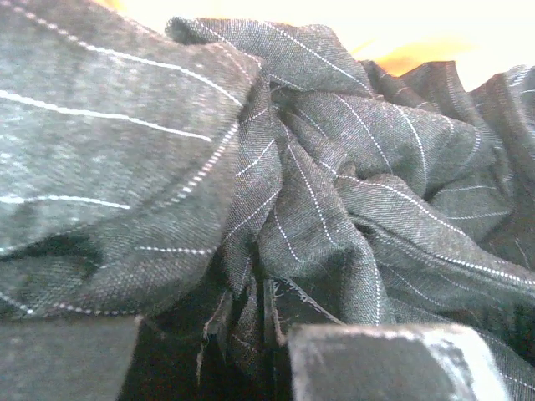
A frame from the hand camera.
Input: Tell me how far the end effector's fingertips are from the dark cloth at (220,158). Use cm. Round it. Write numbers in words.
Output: nine centimetres
